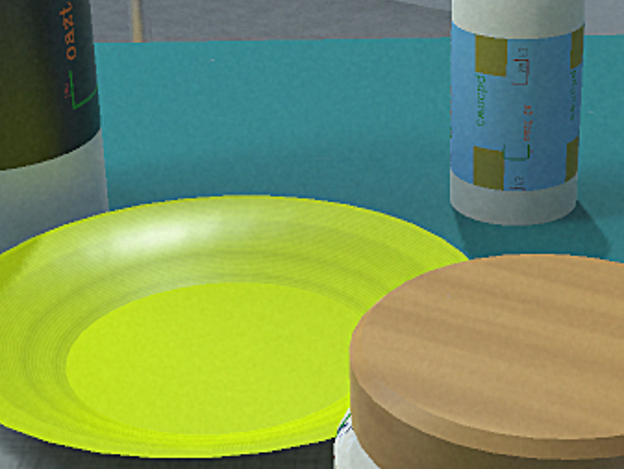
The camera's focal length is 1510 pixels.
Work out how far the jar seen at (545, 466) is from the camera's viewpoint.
20.7 cm.

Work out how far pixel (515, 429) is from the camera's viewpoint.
21.0 cm.

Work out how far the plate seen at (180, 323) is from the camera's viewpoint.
52.1 cm.

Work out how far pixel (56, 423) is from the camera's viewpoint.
44.5 cm.

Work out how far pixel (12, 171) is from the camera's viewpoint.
56.3 cm.

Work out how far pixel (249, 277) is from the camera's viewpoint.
54.9 cm.

